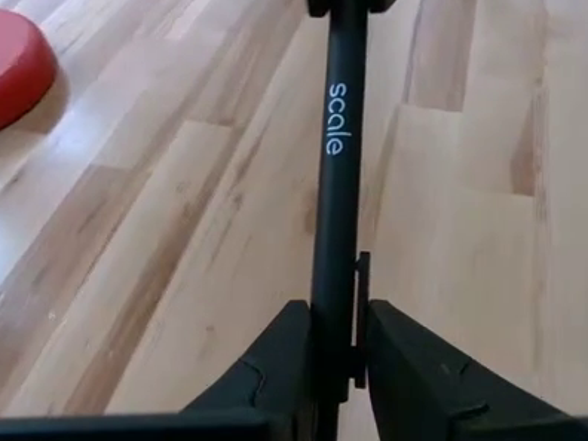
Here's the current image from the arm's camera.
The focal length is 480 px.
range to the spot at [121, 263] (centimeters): 26.1
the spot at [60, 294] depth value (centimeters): 25.2
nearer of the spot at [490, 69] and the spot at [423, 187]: spot at [423, 187]
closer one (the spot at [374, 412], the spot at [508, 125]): spot at [374, 412]
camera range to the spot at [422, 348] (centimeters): 7.8
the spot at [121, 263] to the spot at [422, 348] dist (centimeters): 21.6
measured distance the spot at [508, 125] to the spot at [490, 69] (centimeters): 6.1
